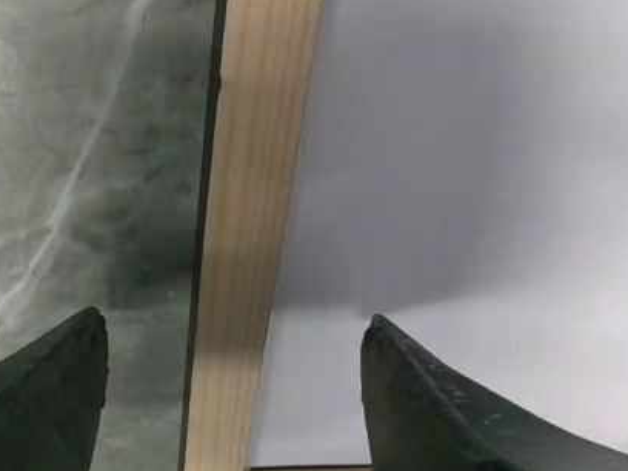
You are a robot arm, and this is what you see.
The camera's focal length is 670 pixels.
Straight-line distance, the spot at (385, 85) to the white sheet at (613, 151): 53 mm.
Checking the spot at (94, 248) against the spot at (601, 300), the farther from the camera turns out to be the spot at (601, 300).
In the depth comparison of the spot at (336, 310) and the spot at (385, 85), the closer one is the spot at (385, 85).
As for the spot at (591, 74) and the spot at (137, 354), the farther away is the spot at (137, 354).
The distance between the lens and the white sheet at (613, 151) is 147 mm.
The depth of the spot at (185, 96) is 129 mm.
